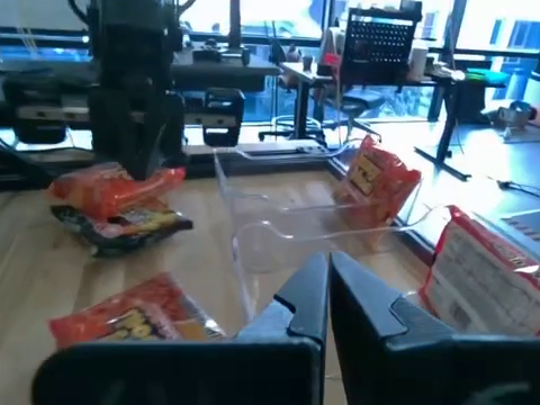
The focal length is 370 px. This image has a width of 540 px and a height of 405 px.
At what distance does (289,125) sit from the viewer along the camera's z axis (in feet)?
11.673

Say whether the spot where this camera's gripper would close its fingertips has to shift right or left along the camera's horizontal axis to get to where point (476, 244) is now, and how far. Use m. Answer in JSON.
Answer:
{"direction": "right", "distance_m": 0.169}

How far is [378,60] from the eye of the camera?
7.477 ft

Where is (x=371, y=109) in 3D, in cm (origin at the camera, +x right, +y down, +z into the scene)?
(107.9, -97.9, 378.6)

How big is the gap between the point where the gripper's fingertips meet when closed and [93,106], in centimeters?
25.6

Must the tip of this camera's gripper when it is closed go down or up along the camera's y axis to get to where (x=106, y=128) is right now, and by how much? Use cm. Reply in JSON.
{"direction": "up", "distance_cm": 7.7}

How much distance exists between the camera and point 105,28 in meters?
0.283

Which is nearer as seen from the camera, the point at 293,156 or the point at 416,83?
the point at 293,156

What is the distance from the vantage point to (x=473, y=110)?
4.486 metres

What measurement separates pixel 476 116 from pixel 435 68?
2289mm

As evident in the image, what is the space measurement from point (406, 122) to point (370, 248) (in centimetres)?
404.5

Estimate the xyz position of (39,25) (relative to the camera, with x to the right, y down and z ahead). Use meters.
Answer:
(-1.521, -1.174, 2.510)

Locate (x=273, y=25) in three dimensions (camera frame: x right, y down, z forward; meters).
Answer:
(0.039, -1.549, 3.184)

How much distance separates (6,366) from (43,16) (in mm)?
2854

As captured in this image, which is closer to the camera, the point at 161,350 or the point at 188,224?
the point at 161,350

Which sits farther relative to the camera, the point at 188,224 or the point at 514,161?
the point at 514,161

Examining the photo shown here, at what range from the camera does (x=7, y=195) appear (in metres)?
0.582

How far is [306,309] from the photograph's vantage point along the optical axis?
0.068 m

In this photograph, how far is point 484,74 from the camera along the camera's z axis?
2726 mm

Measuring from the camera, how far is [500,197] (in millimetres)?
2655

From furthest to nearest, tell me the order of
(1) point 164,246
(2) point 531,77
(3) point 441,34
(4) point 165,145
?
(2) point 531,77 → (3) point 441,34 → (1) point 164,246 → (4) point 165,145

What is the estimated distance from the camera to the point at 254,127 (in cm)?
371.4

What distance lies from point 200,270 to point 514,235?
235.4 centimetres

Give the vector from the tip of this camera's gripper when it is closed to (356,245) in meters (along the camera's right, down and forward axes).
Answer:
(0.101, 0.041, 0.388)

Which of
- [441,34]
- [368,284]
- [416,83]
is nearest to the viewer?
[368,284]

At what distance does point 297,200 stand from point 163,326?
13.67 inches

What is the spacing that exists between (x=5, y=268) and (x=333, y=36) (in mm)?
2483
